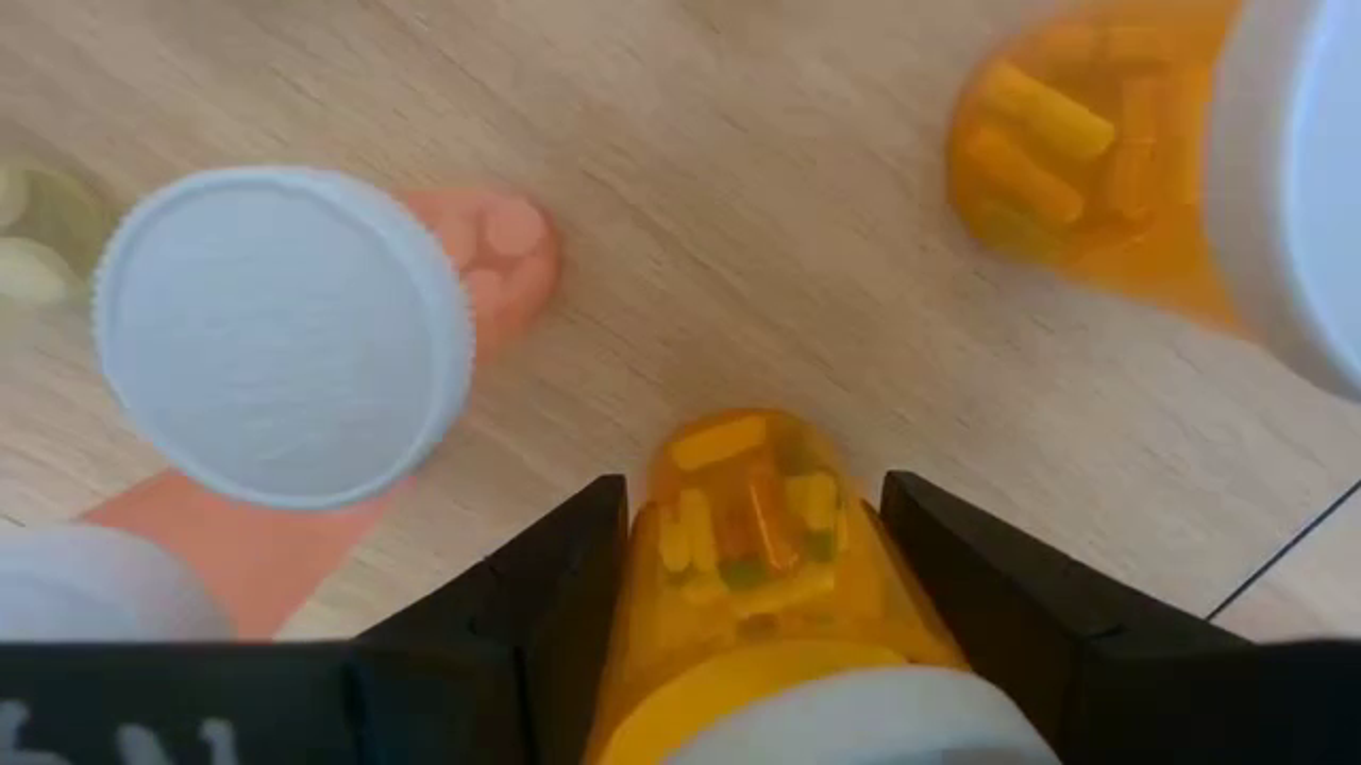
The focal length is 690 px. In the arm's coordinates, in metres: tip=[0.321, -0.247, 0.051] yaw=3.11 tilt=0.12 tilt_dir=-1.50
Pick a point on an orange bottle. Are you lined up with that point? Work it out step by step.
Orange bottle: pixel (747, 530)
Where the gripper would land: (754, 503)
Error right in the picture ≈ -0.002 m
Error up in the picture ≈ 0.007 m (measured in the arm's xy plane; from this camera angle, the point appears below the landing spot)
Picture right, in the arm's axes = (cos(yaw), sin(yaw)) = (cos(3.11), sin(3.11)) = (-1.000, 0.032)
Picture up, in the arm's axes = (-sin(yaw), cos(yaw)) = (-0.032, -1.000)
Move = error right × picture right + error up × picture up = -0.002 × (-1.000, 0.032) + 0.007 × (-0.032, -1.000) = (0.002, -0.007) m
Goal = tip + move = (0.321, -0.247) + (0.002, -0.007) = (0.323, -0.254) m
Distance to move = √(0.002² + (-0.007)²) = 0.007 m
Lined up (within 0.02 m)? 0.007 < 0.02, so yes
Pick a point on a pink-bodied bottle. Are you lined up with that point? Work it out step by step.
Pink-bodied bottle: pixel (298, 349)
Where the gripper would land: (754, 503)
Error right in the picture ≈ -0.041 m
Error up in the picture ≈ 0.034 m
Picture right, in the arm's axes = (cos(yaw), sin(yaw)) = (cos(3.11), sin(3.11)) = (-1.000, 0.032)
Picture up, in the arm's axes = (-sin(yaw), cos(yaw)) = (-0.032, -1.000)
Move = error right × picture right + error up × picture up = -0.041 × (-1.000, 0.032) + 0.034 × (-0.032, -1.000) = (0.040, -0.035) m
Goal = tip + move = (0.321, -0.247) + (0.040, -0.035) = (0.361, -0.282) m
Distance to move = √(0.040² + (-0.035)²) = 0.053 m
Lined up (within 0.02 m)? 0.053 ≥ 0.02, so no
